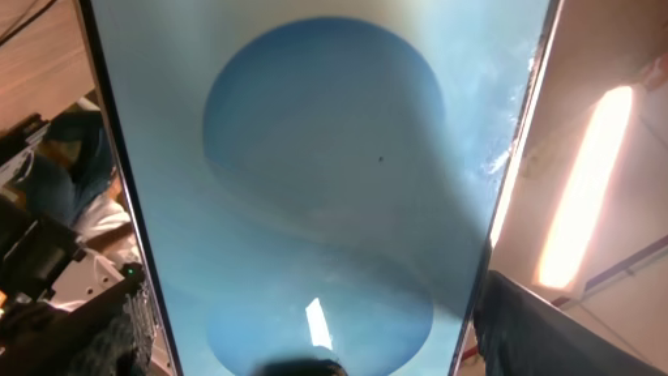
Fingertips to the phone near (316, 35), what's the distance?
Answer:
~58 millimetres.
